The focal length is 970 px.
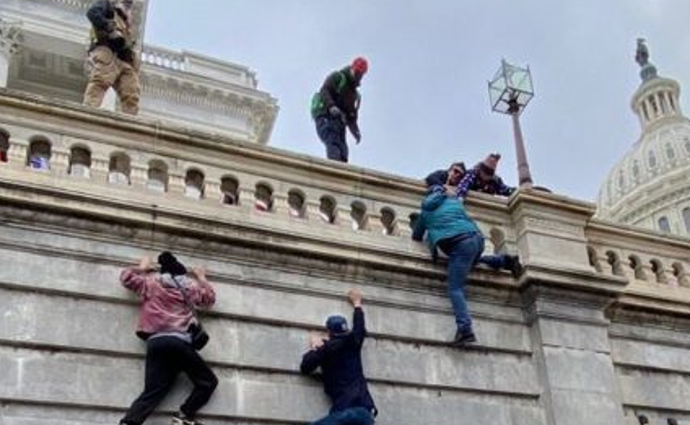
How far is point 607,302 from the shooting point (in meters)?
11.9

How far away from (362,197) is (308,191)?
0.71 meters

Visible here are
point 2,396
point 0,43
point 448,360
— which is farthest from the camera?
point 0,43

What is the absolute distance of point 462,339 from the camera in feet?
35.9

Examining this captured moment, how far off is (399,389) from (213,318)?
2.13 meters

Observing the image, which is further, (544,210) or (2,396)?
(544,210)

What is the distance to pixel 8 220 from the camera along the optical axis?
9.65 meters

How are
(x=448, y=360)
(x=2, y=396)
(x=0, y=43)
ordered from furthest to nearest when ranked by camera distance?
(x=0, y=43) > (x=448, y=360) > (x=2, y=396)

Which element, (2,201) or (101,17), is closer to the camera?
(2,201)

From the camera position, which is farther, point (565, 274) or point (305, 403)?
point (565, 274)

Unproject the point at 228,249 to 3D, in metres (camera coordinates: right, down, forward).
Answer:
(-1.25, 0.40, 10.47)

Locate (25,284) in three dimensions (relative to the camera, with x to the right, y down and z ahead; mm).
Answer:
(-3039, 683, 9367)

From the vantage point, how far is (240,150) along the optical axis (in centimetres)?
1125

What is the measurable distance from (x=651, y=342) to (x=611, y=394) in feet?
5.22

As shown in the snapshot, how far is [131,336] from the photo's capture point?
9.49 m

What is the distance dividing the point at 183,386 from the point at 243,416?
2.12ft

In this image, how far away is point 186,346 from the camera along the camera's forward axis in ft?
30.4

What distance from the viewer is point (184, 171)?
10911 mm

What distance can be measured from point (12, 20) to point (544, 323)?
2657 cm

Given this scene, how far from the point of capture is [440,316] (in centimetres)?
1114

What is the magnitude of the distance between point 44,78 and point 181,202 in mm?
26249

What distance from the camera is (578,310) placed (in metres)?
11.7

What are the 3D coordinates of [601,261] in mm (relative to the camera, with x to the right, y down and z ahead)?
(3445, 656, 12839)
